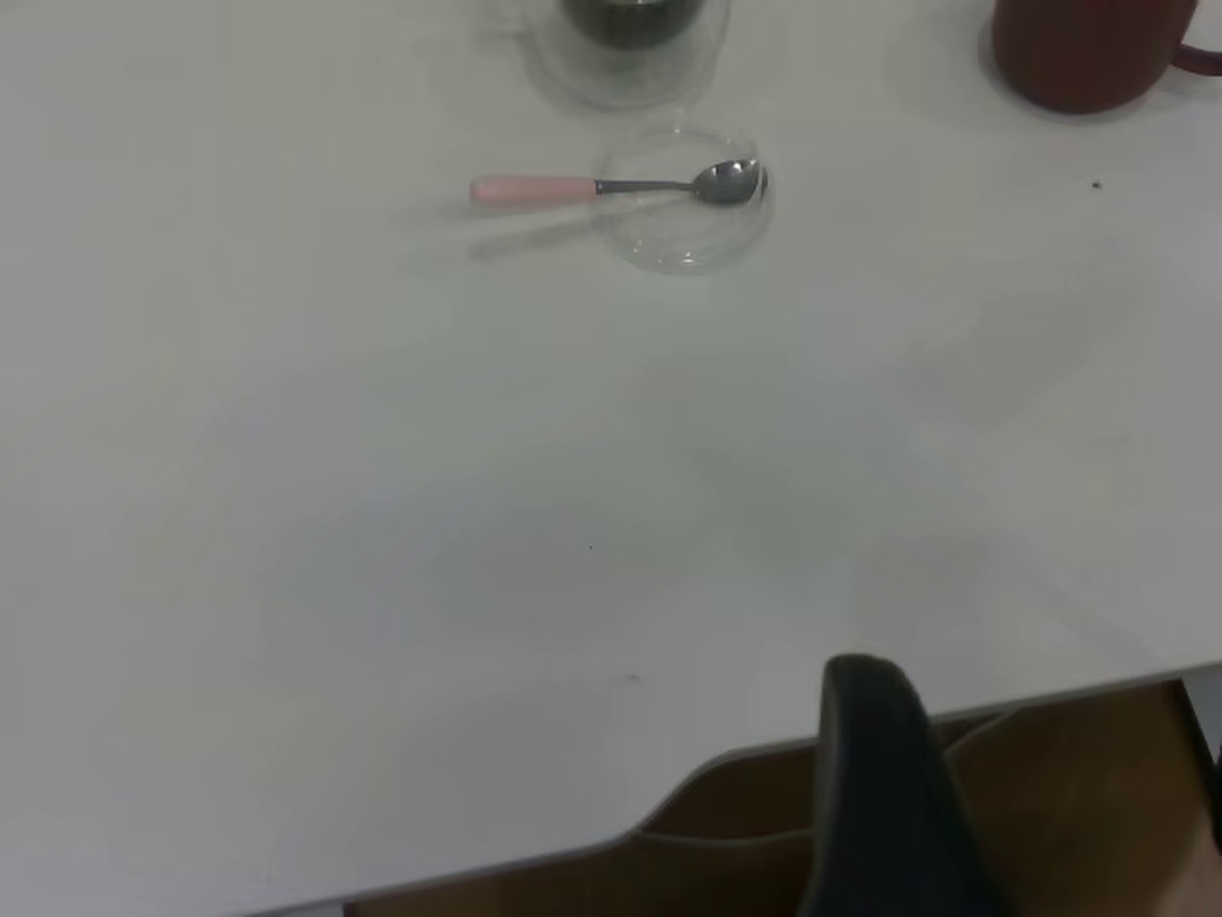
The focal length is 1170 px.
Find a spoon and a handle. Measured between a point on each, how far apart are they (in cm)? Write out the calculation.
Spoon: at (728, 182), depth ≈ 57.2 cm
Handle: at (493, 190), depth ≈ 56.9 cm
Difference in the image plane ≈ 11.4 cm
Depth difference = 57.2 - 56.9 = 0.3 cm
Distance = √(difference in the image plane² + depth difference²) = √(11.4² + 0.3²) = 11.4 cm
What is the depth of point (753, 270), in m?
0.556
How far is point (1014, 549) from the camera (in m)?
0.496
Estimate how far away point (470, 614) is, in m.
0.483
